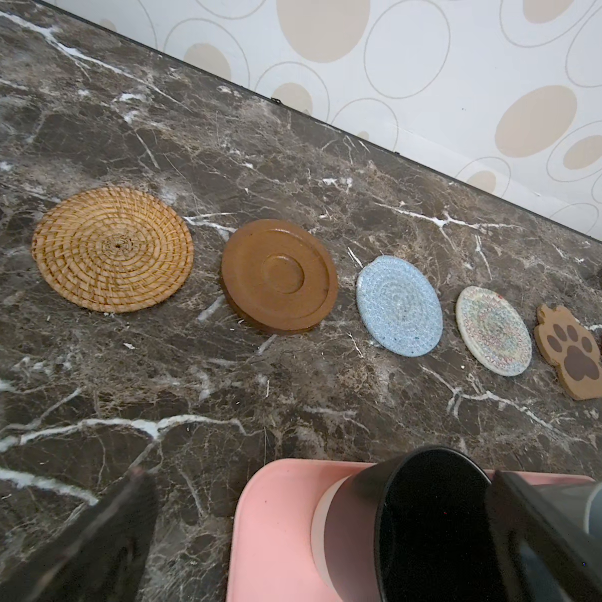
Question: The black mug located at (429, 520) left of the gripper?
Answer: no

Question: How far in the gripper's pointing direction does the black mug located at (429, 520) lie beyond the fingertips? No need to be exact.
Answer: around 74 millimetres

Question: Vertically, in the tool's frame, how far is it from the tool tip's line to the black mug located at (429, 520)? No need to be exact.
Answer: down 130 millimetres

